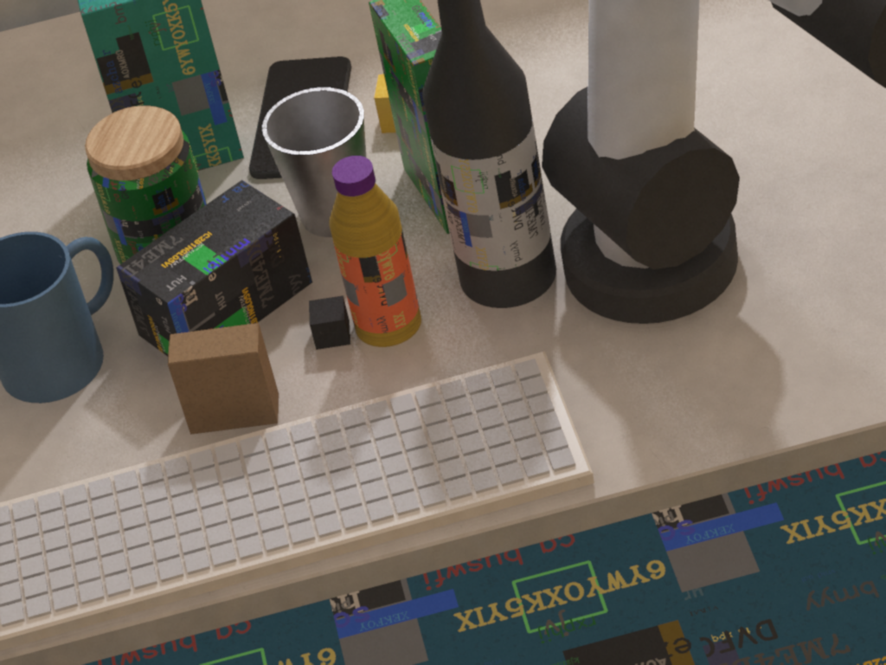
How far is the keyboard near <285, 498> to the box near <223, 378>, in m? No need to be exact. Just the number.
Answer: 0.1
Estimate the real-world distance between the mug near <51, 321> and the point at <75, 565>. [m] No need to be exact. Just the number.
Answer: 0.2
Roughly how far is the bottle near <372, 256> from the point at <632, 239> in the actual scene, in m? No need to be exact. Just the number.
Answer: 0.2
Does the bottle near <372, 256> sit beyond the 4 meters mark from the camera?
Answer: no
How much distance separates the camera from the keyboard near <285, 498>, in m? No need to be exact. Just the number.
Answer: 1.7
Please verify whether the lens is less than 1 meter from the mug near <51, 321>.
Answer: no
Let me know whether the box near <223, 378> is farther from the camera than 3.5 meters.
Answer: no
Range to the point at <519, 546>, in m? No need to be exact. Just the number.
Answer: 1.7
